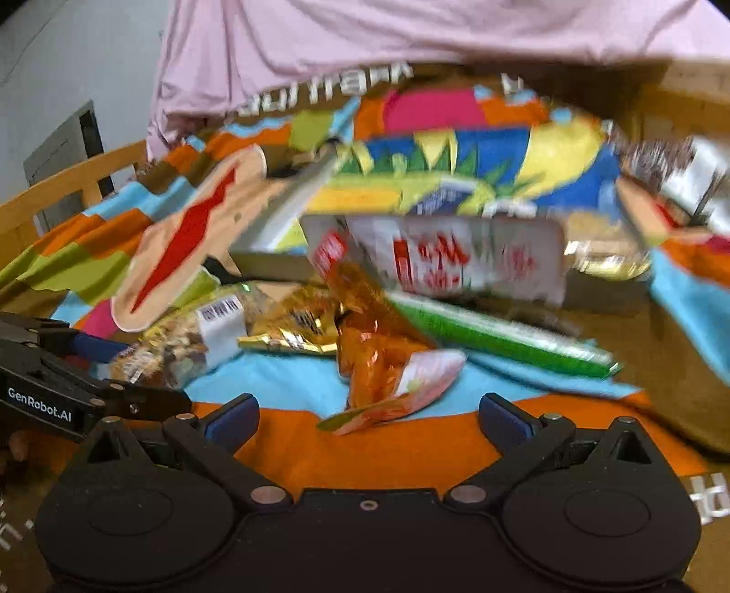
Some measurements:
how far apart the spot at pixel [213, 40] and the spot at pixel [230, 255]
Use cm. Roughly 78.2 centimeters in a straight line.
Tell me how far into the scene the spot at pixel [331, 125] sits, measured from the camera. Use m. Close to 0.447 meters.
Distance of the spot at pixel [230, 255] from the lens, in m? Close to 0.289 meters.
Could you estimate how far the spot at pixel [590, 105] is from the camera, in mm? Roughly 522 millimeters from the viewpoint.
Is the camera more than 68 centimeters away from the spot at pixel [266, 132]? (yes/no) No
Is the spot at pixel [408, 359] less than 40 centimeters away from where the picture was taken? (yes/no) Yes
